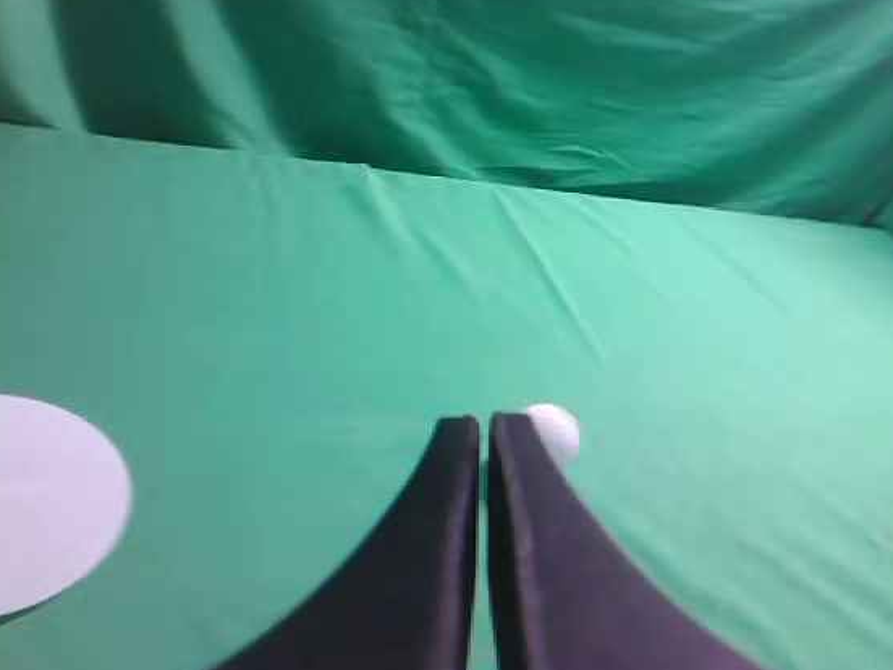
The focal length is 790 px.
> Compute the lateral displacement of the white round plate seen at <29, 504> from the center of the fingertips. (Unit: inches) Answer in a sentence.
Compared with the fingertips, the white round plate seen at <29, 504> sits off to the side by 7.5 inches left.
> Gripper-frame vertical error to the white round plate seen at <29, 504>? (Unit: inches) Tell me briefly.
You'd move 5.6 inches down.
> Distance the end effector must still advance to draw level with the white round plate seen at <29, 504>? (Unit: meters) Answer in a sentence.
Counting only the direction the gripper points, the white round plate seen at <29, 504> is ahead of the jaw tips by 0.177 meters.
